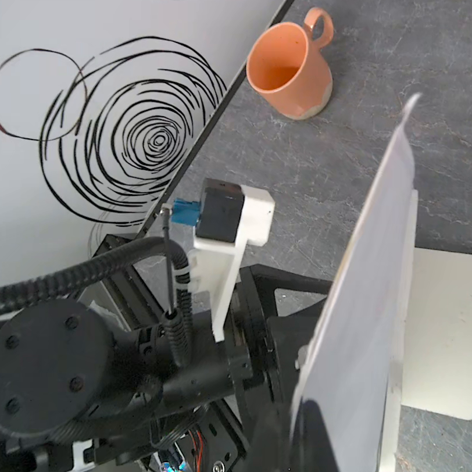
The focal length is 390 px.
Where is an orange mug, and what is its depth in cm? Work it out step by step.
Pixel: (278, 47)
Edge pixels: (247, 62), (327, 64)
Size in pixels = sqrt((327 - 247)**2 + (64 - 62)**2) = 80 px
Physical size ~ 10.2 cm
Depth = focal length * physical size / size in pixels = 390 * 10.2 / 80 = 49.7 cm
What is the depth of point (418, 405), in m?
0.394
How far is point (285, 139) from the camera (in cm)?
56.0
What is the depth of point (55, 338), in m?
0.187
